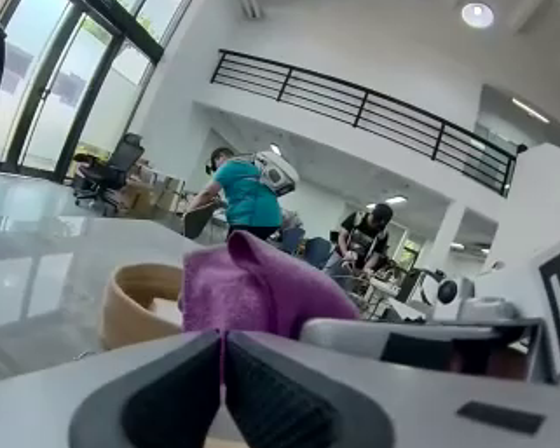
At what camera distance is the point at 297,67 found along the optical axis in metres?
4.805

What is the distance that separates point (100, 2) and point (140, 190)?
2.776 m

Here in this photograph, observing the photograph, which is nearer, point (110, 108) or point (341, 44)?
point (110, 108)

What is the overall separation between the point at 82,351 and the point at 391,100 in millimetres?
5494

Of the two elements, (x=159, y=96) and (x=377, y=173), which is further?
(x=377, y=173)

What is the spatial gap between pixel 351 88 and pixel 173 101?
339.5 cm

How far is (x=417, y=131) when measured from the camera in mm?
4548

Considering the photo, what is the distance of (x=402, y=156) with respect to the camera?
4.520 m

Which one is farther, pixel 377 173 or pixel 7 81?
pixel 377 173

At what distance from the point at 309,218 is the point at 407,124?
11.045 ft

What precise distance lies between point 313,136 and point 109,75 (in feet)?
11.817

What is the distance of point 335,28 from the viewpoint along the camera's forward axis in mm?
4718

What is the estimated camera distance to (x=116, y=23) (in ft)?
8.631

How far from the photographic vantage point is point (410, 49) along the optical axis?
4.542 m

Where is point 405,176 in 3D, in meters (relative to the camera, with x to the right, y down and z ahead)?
(2.206, -0.783, 4.520)

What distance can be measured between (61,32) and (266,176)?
3.175 metres

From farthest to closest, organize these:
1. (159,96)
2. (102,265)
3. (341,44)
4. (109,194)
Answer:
(341,44)
(159,96)
(109,194)
(102,265)

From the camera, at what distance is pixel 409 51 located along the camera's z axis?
14.921 feet

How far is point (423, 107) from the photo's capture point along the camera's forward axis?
14.978ft

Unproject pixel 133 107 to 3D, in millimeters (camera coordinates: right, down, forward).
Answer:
(-2483, -2047, 3820)

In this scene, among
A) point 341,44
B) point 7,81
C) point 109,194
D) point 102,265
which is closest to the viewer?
point 102,265

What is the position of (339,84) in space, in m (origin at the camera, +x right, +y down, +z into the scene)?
(1.224, -2.636, 4.736)

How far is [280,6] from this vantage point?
4860 millimetres
